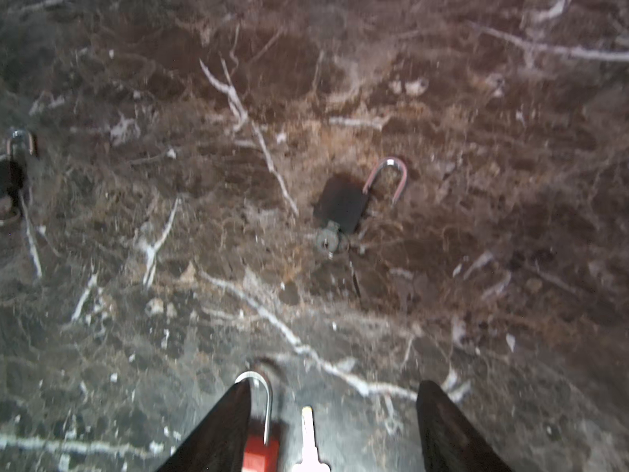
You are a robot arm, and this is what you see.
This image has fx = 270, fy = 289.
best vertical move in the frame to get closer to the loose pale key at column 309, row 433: down
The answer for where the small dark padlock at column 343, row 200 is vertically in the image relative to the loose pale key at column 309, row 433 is up.
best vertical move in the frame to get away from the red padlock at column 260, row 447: up
